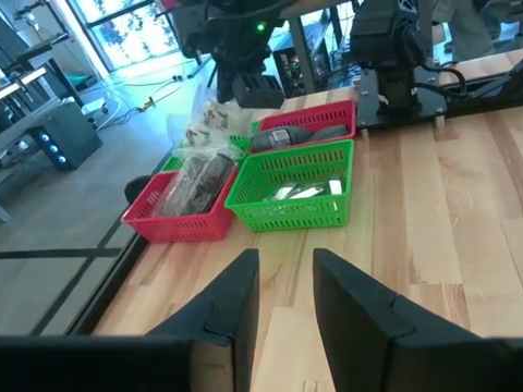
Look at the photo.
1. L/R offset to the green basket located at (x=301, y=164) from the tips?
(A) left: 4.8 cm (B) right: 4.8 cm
B
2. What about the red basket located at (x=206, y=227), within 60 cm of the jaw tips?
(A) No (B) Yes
B
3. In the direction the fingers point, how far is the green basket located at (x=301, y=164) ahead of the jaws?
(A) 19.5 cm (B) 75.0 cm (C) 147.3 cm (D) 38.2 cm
D
